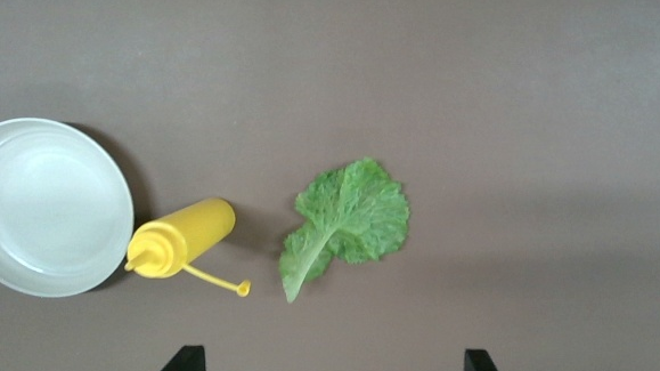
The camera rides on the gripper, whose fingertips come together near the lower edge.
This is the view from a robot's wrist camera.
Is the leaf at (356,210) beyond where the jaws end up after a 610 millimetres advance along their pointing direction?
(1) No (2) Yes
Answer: 1
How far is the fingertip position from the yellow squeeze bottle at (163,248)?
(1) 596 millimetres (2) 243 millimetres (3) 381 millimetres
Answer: 2
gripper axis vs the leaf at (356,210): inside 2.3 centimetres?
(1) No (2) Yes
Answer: 2
